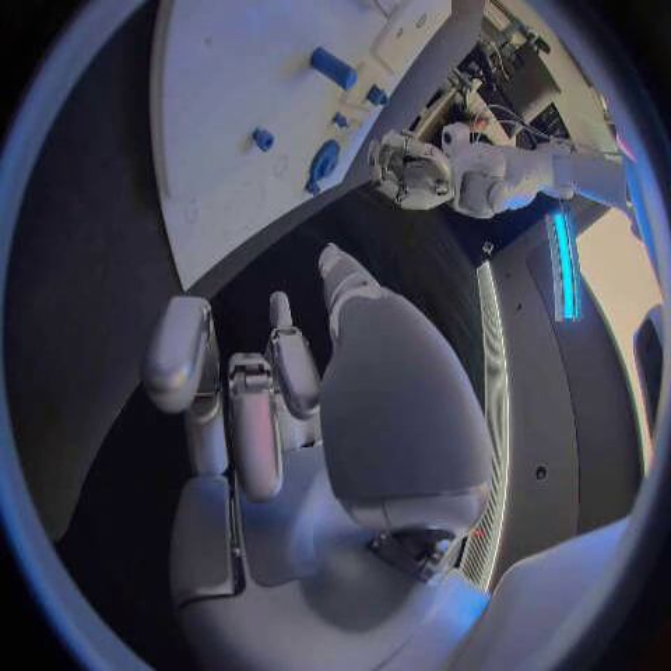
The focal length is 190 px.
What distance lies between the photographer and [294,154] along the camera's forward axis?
18.9 centimetres

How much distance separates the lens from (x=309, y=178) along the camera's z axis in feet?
0.871

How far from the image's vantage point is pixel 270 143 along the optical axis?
0.388ft

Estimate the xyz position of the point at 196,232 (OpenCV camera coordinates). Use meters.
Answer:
(-0.128, -0.079, 0.143)

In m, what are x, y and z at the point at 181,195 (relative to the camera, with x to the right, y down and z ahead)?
(-0.113, -0.085, 0.100)

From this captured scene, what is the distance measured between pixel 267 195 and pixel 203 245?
0.319 feet

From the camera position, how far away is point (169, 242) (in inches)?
4.74

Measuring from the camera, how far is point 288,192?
24.8 centimetres

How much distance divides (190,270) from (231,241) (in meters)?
0.063

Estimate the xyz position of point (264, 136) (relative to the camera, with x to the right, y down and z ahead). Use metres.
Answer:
(-0.052, -0.126, 0.112)

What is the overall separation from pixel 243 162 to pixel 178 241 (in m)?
0.083

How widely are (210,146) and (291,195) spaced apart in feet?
0.591

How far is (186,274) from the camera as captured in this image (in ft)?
0.546

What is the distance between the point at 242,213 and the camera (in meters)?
0.190

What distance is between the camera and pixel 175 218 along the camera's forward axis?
110 mm

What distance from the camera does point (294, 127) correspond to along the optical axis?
0.153 metres
